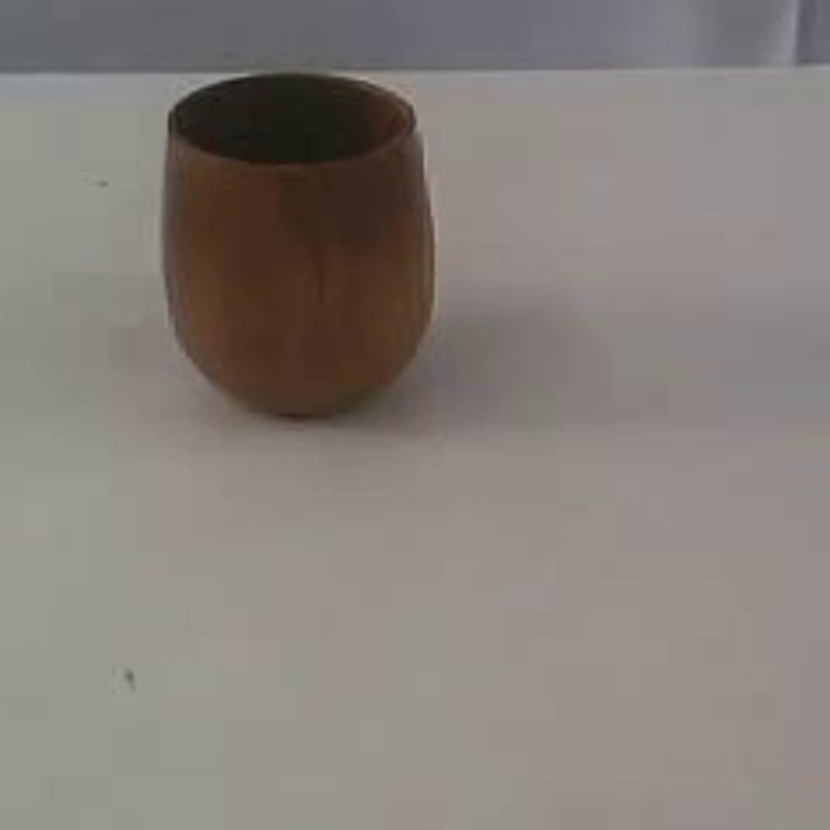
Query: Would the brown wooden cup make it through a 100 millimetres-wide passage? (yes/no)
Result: Yes.
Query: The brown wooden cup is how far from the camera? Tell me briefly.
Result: Along the camera's viewing axis, the brown wooden cup is 445 millimetres out.
